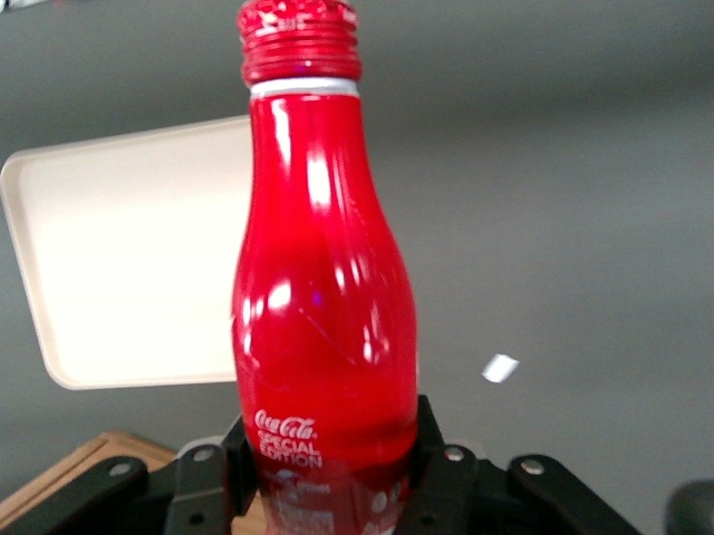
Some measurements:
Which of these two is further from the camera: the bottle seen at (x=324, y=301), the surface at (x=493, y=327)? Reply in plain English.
Comparing the bottle seen at (x=324, y=301) with the surface at (x=493, y=327), the object at greater depth is the surface at (x=493, y=327).
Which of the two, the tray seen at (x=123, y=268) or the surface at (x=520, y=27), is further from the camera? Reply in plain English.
Between the surface at (x=520, y=27) and the tray seen at (x=123, y=268), the one that lies farther from the camera is the tray seen at (x=123, y=268).
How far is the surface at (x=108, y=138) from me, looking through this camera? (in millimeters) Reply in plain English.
The camera's distance to the surface at (x=108, y=138) comes out to 442 mm.
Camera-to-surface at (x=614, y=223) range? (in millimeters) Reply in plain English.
The distance from the camera to the surface at (x=614, y=223) is 389 mm.
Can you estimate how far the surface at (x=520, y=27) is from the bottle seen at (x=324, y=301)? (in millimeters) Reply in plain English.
A straight line from the bottle seen at (x=324, y=301) to the surface at (x=520, y=27) would be 389 mm long.
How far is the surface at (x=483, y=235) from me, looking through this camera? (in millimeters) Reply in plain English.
The camera sees the surface at (x=483, y=235) at a depth of 407 mm.
